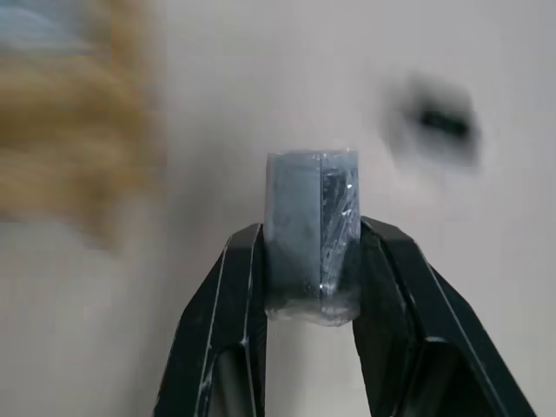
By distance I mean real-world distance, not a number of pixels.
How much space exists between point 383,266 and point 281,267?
0.023m

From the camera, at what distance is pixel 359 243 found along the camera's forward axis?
81 millimetres

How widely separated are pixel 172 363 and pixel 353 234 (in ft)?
0.154

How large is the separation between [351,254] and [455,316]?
0.084ft

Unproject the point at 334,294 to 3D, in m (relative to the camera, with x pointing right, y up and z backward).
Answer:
(0.014, -0.020, -0.077)

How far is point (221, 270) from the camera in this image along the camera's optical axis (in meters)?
0.070

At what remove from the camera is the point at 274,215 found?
8.2 cm

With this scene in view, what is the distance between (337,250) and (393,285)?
0.018 metres

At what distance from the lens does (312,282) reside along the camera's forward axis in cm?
7.8

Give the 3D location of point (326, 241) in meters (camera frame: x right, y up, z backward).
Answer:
(0.012, -0.008, -0.079)

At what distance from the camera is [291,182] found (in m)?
0.083

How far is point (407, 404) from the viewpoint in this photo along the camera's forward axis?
0.063 meters

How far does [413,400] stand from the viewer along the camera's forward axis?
0.062 m

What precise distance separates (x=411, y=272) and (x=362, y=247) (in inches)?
0.64

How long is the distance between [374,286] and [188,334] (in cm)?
3.8

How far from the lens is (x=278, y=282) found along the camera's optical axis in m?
0.079

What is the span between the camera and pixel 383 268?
69 millimetres

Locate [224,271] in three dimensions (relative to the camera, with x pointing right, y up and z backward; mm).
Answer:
(-10, -13, -69)
